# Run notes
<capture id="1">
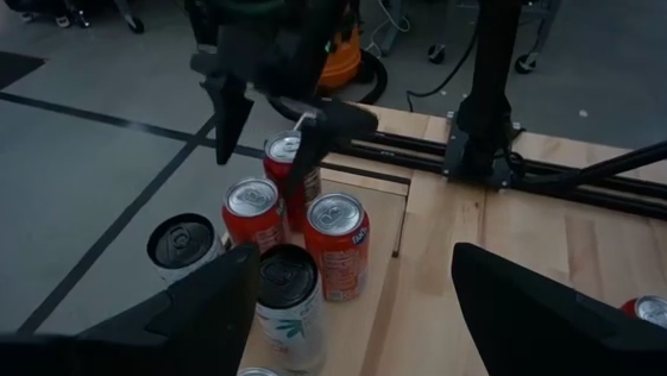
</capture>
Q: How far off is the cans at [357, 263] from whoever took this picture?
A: The scene depth at the cans at [357, 263] is 0.38 m.
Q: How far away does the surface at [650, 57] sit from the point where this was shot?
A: The camera sees the surface at [650, 57] at a depth of 2.65 m.
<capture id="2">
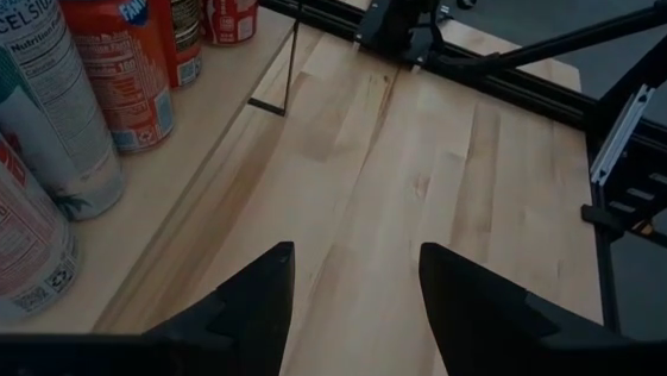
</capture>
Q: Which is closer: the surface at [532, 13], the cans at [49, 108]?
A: In the comparison between the surface at [532, 13] and the cans at [49, 108], the closer to the camera is the cans at [49, 108].
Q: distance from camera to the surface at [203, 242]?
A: The range from the camera to the surface at [203, 242] is 0.41 m.
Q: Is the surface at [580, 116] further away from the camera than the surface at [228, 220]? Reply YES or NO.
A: YES
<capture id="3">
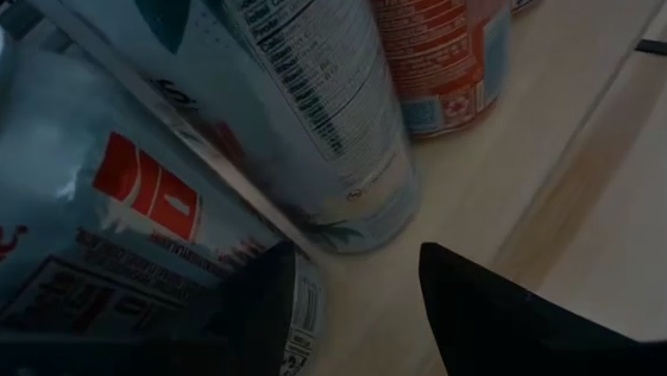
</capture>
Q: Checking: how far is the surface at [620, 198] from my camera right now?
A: In this image, the depth of the surface at [620, 198] is roughly 0.27 m.
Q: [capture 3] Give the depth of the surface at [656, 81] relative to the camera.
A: Relative to the camera, the surface at [656, 81] sits at a depth of 0.30 m.
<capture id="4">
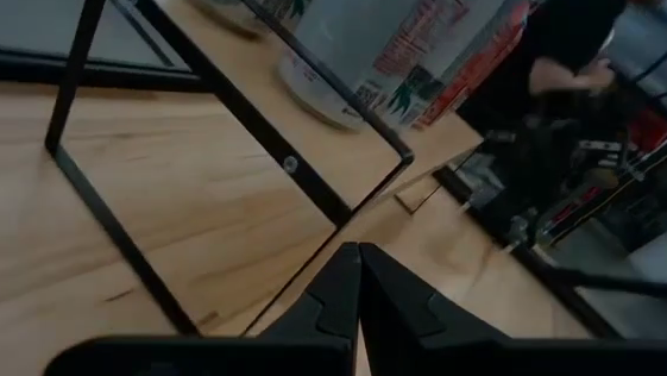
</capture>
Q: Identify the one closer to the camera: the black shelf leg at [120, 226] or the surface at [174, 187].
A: Of the surface at [174, 187] and the black shelf leg at [120, 226], the one nearer the lens is the black shelf leg at [120, 226].
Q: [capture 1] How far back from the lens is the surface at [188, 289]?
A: The estimated depth of the surface at [188, 289] from the camera is 0.07 m.
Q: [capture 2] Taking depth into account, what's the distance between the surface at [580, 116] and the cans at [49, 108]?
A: The segment joining the surface at [580, 116] and the cans at [49, 108] has a length of 0.73 m.
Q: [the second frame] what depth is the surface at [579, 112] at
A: The surface at [579, 112] is at a depth of 0.66 m.
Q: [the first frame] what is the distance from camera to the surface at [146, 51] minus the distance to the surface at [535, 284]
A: Along the viewing axis, the surface at [146, 51] lies beyond the surface at [535, 284] by 2.90 m.
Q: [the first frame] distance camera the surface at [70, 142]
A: The depth of the surface at [70, 142] is 2.19 m.
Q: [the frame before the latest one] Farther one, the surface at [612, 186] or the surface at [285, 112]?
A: For the surface at [612, 186] versus the surface at [285, 112], the deeper object is the surface at [612, 186].
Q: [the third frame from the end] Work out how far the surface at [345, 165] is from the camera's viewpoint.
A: Relative to the camera, the surface at [345, 165] sits at a depth of 0.51 m.
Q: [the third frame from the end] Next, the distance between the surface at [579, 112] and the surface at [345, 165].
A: Going straight from the surface at [579, 112] to the surface at [345, 165] covers 0.44 m.
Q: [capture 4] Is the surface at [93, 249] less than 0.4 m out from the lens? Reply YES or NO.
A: YES
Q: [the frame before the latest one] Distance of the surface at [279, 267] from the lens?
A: Along the camera's viewing axis, the surface at [279, 267] is 0.09 m out.
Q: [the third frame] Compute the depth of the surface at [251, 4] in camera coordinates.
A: The surface at [251, 4] has a depth from the camera of 0.07 m.
